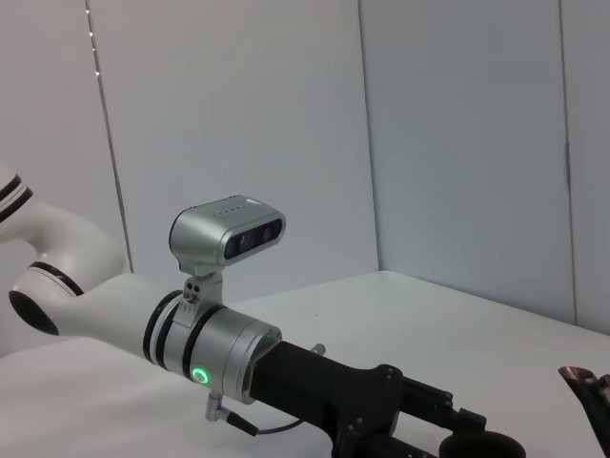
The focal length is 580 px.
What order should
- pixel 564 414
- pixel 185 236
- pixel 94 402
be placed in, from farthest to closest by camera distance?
1. pixel 94 402
2. pixel 564 414
3. pixel 185 236

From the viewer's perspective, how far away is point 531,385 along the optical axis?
1.682 ft

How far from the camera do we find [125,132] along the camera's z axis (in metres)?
0.776

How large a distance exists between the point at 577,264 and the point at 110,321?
1.588ft

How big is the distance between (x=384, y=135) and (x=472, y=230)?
0.218 m

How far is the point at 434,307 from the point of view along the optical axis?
2.465ft

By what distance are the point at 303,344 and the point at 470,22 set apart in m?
0.430

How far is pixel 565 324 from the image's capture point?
0.646m

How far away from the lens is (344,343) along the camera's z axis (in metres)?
0.655

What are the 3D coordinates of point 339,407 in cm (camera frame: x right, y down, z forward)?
(1.7, 10.5, 34.3)

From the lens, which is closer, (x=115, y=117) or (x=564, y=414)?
(x=564, y=414)

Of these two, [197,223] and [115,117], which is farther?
[115,117]

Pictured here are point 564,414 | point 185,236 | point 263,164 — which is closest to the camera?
point 185,236

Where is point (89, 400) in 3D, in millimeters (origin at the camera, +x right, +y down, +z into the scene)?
(-220, 168, 575)

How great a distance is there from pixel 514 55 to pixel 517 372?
34.7 centimetres

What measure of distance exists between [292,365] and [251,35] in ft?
1.927

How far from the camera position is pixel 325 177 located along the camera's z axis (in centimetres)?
90.8

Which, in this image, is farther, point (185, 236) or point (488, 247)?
point (488, 247)

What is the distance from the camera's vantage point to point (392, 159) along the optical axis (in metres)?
0.889

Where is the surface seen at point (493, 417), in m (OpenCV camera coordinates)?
(0.145, 0.149, 0.464)

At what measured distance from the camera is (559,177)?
0.628 meters

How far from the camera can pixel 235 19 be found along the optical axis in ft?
2.674

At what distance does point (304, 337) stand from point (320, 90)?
39.3 cm
